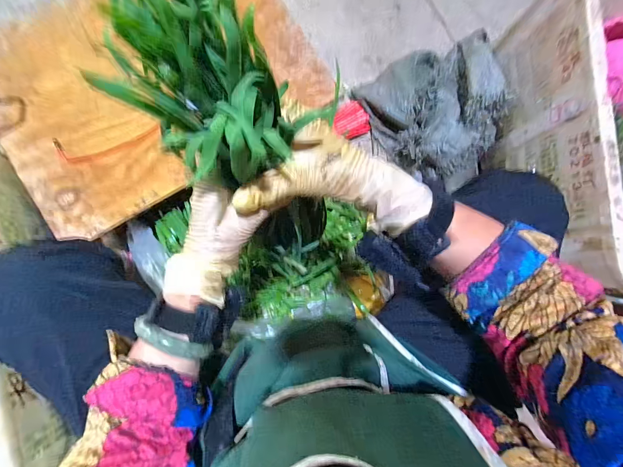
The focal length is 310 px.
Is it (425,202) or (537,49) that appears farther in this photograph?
(537,49)

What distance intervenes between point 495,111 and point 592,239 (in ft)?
1.182

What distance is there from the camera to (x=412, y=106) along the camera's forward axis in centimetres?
78.9

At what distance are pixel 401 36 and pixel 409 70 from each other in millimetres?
203

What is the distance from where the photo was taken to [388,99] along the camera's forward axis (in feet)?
2.581

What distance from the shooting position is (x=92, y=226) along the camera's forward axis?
0.545 m

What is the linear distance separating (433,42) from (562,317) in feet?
3.149

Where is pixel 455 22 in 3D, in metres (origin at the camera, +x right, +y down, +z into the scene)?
(0.437, -0.641, 0.931)

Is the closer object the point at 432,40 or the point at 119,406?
the point at 119,406

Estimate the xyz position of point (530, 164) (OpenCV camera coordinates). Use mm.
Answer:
(484, -153, 679)

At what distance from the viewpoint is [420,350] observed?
1.217 ft

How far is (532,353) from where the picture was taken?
240 millimetres

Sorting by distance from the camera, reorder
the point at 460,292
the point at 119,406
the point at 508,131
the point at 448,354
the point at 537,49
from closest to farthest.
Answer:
the point at 119,406 < the point at 460,292 < the point at 448,354 < the point at 537,49 < the point at 508,131

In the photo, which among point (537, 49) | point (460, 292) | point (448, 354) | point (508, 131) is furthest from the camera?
point (508, 131)

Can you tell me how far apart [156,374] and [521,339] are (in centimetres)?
30.1

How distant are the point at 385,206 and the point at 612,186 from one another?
1.491 feet

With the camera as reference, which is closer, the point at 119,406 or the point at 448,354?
the point at 119,406

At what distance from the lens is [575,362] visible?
20.8 cm

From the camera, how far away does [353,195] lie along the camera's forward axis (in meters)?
0.270

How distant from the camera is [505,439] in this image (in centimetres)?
17.0

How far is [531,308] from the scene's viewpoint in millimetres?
249

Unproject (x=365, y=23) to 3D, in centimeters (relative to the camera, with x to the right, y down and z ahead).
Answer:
(16.0, -62.4, 91.4)

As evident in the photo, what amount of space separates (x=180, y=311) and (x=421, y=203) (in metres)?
0.229
